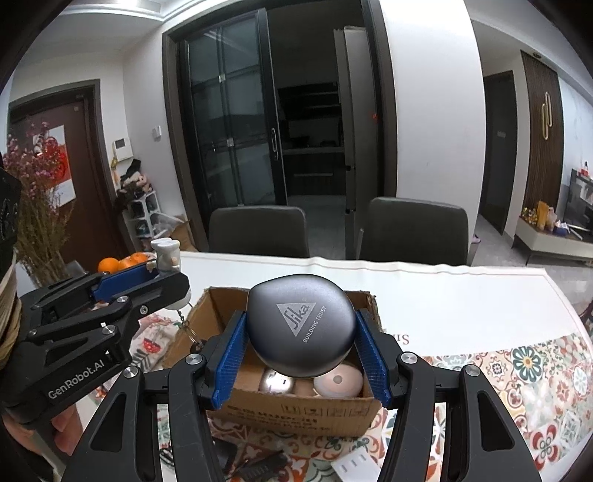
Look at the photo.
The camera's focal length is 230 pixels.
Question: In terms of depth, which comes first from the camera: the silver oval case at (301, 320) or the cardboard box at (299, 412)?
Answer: The silver oval case.

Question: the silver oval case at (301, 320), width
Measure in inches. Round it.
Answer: 2 in.

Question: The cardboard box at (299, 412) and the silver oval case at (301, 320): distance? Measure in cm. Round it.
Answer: 14 cm.

